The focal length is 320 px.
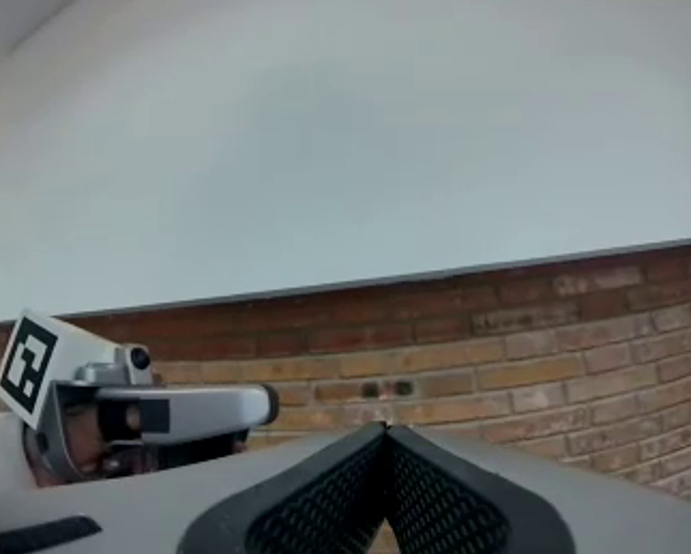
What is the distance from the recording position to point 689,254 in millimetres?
533

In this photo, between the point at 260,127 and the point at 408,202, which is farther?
the point at 260,127

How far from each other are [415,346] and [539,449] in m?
0.361

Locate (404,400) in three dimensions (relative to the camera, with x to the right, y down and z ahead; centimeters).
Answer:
(12.2, 26.6, 66.7)

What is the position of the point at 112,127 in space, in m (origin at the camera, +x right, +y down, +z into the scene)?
(-0.675, -0.414, 0.790)

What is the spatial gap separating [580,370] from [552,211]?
14.13 inches

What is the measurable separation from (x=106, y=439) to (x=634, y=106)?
36.77 inches

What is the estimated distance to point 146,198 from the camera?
71.3 centimetres

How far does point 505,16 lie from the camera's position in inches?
22.47

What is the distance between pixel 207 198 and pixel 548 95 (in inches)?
29.40

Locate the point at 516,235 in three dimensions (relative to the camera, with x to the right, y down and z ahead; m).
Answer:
(0.298, -0.073, 0.518)

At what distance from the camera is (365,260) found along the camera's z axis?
57.4 centimetres

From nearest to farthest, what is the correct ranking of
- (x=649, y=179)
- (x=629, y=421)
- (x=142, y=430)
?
(x=142, y=430) < (x=649, y=179) < (x=629, y=421)

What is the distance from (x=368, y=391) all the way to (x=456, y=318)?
0.247m

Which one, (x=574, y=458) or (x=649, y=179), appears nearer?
(x=649, y=179)

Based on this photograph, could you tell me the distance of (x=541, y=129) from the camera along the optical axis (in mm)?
525

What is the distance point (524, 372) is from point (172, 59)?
121.0cm

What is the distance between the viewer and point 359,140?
0.605 meters

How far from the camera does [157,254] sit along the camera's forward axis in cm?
68.4

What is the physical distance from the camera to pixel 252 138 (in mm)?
662

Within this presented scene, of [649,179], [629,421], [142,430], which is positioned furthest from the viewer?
[629,421]

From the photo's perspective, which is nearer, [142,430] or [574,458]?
[142,430]

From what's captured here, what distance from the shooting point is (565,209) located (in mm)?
501
